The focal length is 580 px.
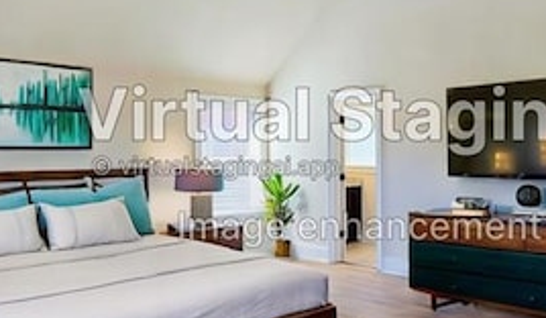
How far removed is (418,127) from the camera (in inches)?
237

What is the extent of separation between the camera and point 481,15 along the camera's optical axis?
5.29 m

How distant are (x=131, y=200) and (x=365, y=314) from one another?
7.82 feet

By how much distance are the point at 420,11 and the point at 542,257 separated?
2.94 metres

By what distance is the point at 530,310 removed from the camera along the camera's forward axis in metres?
4.19

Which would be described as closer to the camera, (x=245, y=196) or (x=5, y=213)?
(x=5, y=213)

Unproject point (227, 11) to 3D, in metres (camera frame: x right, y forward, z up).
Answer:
(-0.43, 6.34, 1.56)

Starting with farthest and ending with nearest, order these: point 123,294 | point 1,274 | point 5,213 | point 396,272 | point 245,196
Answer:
1. point 245,196
2. point 396,272
3. point 5,213
4. point 1,274
5. point 123,294

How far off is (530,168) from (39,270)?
3.82 metres

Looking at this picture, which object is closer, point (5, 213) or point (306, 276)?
point (306, 276)

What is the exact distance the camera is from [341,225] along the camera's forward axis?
7.26 meters

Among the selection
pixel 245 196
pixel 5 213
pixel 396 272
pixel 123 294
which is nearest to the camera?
pixel 123 294

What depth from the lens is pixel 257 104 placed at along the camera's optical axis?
773 centimetres

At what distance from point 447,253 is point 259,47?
348 cm

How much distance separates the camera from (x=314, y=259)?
7.47 m

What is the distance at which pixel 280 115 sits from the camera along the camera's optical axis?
7641 mm

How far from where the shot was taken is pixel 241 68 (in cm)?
730

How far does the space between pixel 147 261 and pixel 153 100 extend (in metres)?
2.96

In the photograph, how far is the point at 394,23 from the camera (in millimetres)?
6144

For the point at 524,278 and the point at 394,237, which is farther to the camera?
the point at 394,237

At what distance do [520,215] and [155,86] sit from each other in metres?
4.18

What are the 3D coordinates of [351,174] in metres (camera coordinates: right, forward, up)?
(1.29, 9.12, -0.25)

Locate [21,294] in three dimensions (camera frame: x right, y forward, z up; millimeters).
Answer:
(-1281, 3446, -722)
